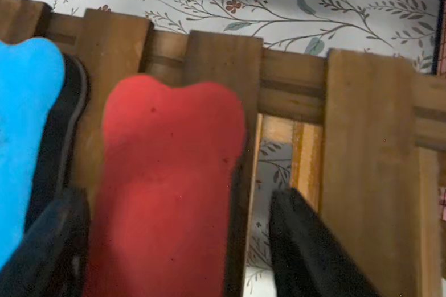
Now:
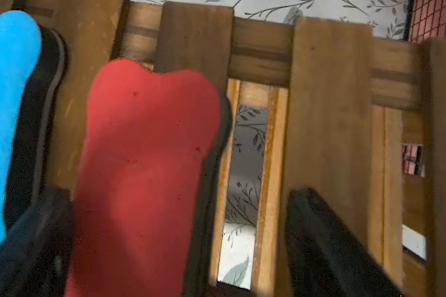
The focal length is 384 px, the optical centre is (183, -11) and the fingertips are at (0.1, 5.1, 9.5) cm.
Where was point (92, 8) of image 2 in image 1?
[115, 36]
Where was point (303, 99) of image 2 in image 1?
[340, 139]
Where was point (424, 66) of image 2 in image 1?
out of view
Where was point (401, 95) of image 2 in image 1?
out of view
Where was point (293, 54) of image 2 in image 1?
[327, 89]
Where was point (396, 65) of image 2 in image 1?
[441, 104]
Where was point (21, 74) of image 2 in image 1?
[43, 104]
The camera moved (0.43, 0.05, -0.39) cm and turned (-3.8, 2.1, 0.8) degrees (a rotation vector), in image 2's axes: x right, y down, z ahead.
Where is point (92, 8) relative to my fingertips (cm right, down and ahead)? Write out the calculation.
Match in image 1: (115, 36)
Lens distortion: small
With the camera's turn undone = (115, 36) rotated by (3.8, -2.1, -0.8) degrees = (101, 12)
Parallax in x = 101 - 92 = 9 px, too small to triangulate
Depth ≈ 13.6 cm
Right of the camera = (x - centre x) · depth / focal length = (92 - 183) · 13.6 / 384 = -3.2 cm
Down from the camera = (y - centre y) · depth / focal length = (8 - (-11)) · 13.6 / 384 = 0.7 cm
Offset = (right, down, depth) - fingertips = (-3.2, 0.7, 13.6) - (0.1, 5.1, 9.5) = (-3.3, -4.4, 4.1) cm
Would the fingertips close on that exact spot? no
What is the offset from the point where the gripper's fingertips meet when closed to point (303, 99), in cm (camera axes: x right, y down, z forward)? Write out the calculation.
Match in image 1: (340, 139)
Lens distortion: small
With the camera's turn undone = (340, 139) rotated by (3.8, -2.1, -0.8) degrees = (322, 106)
Parallax in x = 322 - 303 = 19 px
Pixels from centre = 322 - 183 = 139 px
Depth = (focal length · move right - pixels from centre · move ahead) / parallax = (384 · 0.43 - 139 · (-0.39)) / 19 = (165.12 - (-54.21)) / 19 = 219.33 / 19 = 11.5 cm
Right of the camera ≈ 3.6 cm
Down from the camera ≈ 3.1 cm
Offset = (right, down, depth) - fingertips = (3.6, 3.1, 11.5) - (0.1, 5.1, 9.5) = (3.5, -2.0, 2.0) cm
Would the fingertips close on that exact spot? no
